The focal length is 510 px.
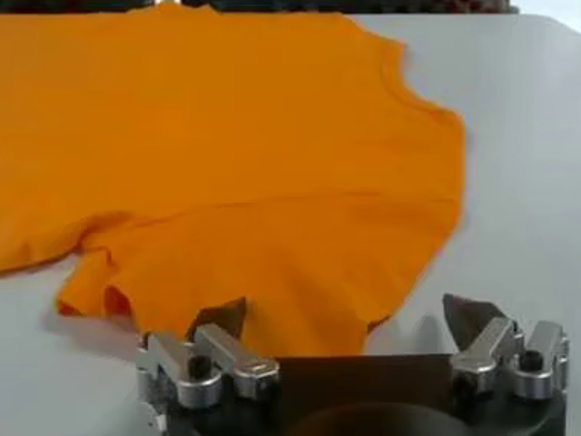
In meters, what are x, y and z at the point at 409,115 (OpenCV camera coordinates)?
(0.094, -0.081, 0.390)

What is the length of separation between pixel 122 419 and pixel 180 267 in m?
0.07

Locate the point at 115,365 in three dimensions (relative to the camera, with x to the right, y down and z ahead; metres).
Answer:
(-0.073, 0.062, 0.221)

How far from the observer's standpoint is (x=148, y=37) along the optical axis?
49.7 cm

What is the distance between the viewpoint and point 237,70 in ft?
1.46

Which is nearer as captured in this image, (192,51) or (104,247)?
(104,247)

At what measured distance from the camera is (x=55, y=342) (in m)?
0.23

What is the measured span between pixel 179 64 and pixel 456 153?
10.08 inches

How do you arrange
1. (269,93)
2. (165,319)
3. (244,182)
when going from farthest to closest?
(269,93)
(244,182)
(165,319)

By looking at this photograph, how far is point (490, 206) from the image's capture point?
30.4 centimetres

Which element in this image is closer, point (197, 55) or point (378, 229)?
point (378, 229)

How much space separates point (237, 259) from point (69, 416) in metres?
0.10

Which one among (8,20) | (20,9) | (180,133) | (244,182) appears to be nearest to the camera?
(244,182)

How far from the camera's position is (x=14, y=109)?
1.268 feet

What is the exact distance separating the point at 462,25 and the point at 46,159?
464 millimetres

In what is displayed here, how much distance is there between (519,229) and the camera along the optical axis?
28.8cm

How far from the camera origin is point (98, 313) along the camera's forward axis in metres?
0.24

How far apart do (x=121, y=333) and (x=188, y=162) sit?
134mm

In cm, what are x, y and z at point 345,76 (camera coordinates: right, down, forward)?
(4.9, -12.5, 44.3)

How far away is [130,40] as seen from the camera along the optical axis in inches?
19.39

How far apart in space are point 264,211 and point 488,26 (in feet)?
1.40

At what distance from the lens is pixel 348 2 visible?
4.220 ft

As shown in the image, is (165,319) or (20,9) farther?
(20,9)
